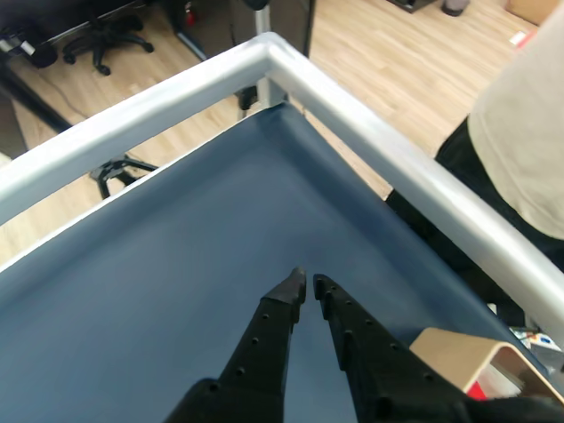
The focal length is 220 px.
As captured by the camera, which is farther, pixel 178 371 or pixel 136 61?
pixel 136 61

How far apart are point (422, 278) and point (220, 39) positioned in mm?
1636

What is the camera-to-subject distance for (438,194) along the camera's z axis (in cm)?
18.2

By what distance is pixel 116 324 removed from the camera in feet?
0.719

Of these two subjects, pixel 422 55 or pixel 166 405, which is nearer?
pixel 166 405

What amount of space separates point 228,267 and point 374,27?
218.6 cm

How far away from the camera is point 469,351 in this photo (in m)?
0.162

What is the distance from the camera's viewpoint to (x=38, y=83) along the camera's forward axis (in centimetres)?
136.1

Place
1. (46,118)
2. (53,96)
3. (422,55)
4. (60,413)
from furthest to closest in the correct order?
1. (422,55)
2. (53,96)
3. (46,118)
4. (60,413)

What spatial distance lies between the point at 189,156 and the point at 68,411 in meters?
0.289

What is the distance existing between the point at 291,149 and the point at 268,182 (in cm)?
5.8

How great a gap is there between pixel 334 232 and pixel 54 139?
0.288 meters

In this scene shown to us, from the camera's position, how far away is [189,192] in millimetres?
272

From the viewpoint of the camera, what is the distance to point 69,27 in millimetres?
1483

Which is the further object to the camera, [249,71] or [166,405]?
[249,71]

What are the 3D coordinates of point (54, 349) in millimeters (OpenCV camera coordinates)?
(-230, 140, 209)

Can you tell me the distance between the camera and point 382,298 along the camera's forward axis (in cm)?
23.6

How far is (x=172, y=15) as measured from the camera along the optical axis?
1.467 m

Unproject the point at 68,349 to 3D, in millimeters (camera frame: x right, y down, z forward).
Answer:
(-215, 140, 209)

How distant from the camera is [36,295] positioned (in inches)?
8.86

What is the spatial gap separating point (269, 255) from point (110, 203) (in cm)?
20.7

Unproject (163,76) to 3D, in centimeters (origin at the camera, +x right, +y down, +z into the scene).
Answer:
(-76.7, -86.8, 138.5)

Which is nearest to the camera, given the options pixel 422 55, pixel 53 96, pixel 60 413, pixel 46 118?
pixel 60 413
